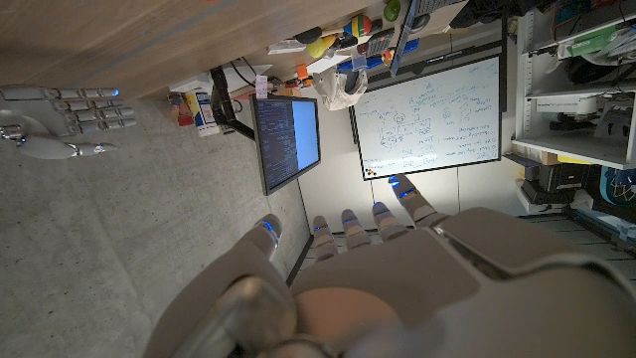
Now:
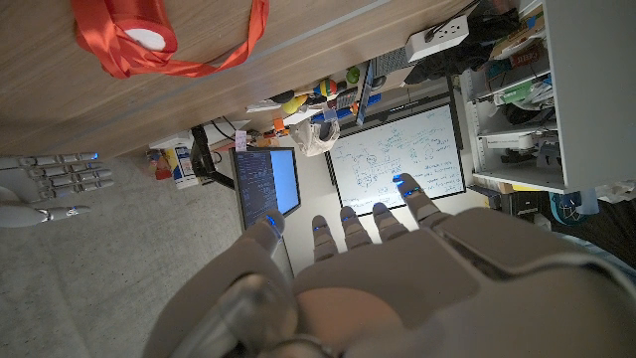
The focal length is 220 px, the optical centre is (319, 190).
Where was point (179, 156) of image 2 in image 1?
[200, 102]
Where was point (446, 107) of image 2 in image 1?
[494, 60]
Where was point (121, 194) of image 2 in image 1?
[147, 137]
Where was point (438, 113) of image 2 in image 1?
[484, 67]
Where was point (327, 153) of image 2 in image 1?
[351, 108]
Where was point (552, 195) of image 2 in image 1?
[605, 170]
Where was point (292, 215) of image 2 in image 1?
[311, 171]
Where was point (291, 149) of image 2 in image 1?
[314, 101]
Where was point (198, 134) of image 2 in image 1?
[217, 77]
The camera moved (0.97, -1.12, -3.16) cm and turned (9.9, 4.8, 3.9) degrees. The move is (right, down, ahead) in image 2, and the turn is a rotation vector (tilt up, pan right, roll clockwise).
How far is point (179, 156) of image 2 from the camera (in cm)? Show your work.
Match in image 1: (200, 102)
Lens distortion: small, but non-square pixels can throw off triangulation
Estimated depth: about 116.1 cm
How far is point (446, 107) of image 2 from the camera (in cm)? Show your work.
Match in image 1: (494, 60)
Lens distortion: small, but non-square pixels can throw off triangulation
Estimated depth: about 200.6 cm
